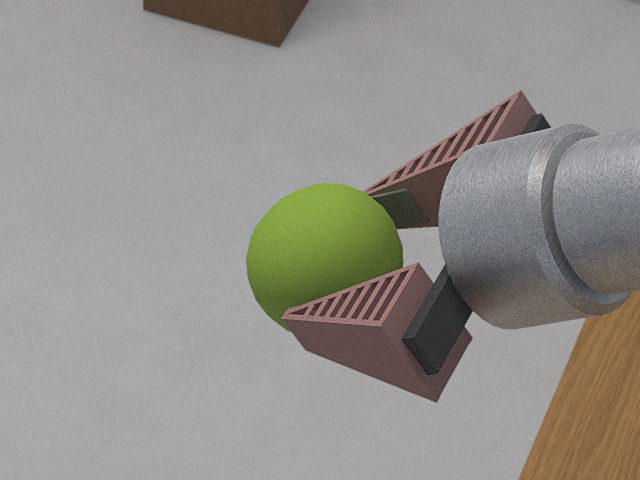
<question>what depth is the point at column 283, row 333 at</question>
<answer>Roughly 2.30 meters.</answer>
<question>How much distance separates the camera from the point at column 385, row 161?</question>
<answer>Roughly 2.48 meters.</answer>
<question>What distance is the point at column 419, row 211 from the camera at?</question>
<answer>Roughly 0.92 meters.</answer>
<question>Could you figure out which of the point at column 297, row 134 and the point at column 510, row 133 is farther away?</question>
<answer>The point at column 297, row 134.</answer>
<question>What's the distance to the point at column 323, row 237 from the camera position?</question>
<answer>Roughly 0.89 meters.</answer>
